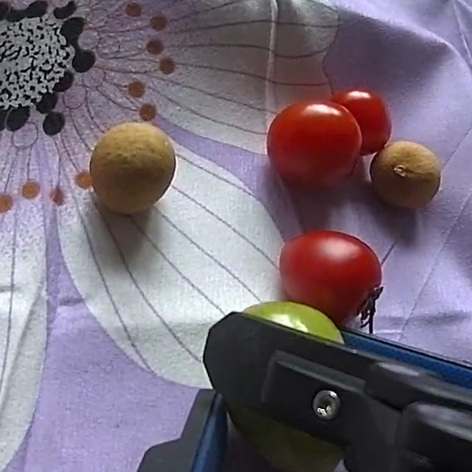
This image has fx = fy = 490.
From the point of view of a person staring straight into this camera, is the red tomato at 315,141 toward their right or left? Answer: left
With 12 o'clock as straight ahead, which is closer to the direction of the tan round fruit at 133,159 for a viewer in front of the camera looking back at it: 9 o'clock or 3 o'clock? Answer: 3 o'clock
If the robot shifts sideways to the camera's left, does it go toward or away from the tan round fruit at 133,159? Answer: toward
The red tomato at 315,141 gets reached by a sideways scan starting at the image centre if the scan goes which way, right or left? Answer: right
